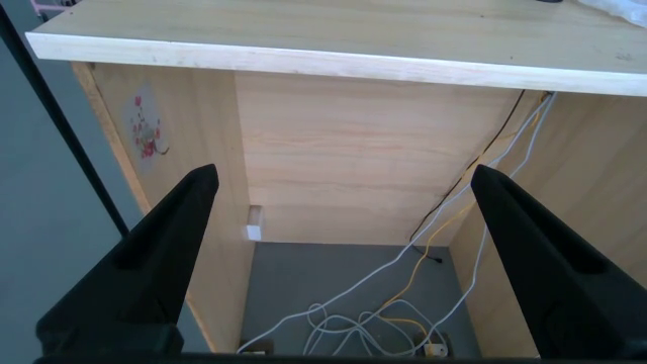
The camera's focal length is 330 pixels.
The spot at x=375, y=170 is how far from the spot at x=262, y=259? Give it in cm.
51.4 cm
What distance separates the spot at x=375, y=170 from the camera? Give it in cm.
98.4 cm
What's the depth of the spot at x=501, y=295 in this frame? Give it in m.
0.968 m
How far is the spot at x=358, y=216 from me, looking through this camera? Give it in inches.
45.1 in
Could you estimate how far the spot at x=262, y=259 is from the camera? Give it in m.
1.182 m
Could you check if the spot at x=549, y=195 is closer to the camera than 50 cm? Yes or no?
no
